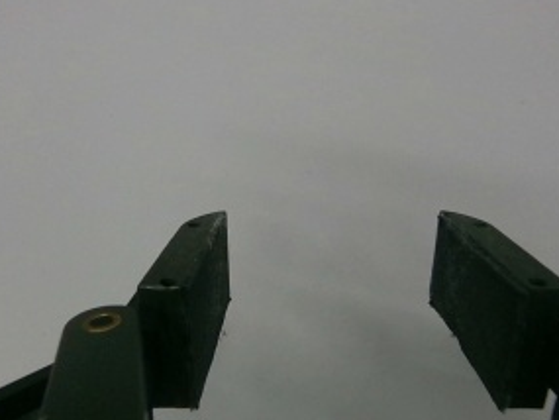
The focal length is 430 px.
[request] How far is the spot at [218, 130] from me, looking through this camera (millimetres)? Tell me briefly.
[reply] 175 mm from the camera.
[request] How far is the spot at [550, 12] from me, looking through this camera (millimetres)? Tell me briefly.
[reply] 213 mm or so.
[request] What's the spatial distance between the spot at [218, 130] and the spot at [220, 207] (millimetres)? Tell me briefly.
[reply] 39 mm or so.
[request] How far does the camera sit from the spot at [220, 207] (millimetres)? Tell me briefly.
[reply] Close to 152 mm.
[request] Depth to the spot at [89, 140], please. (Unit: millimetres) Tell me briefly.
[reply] The depth is 176 mm.
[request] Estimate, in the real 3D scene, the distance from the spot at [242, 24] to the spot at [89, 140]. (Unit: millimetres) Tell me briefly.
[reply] Looks like 99 mm.
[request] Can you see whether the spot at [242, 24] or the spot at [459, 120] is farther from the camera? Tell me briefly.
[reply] The more distant is the spot at [242, 24].
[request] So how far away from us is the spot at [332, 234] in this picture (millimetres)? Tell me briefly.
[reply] I'd say 142 mm.
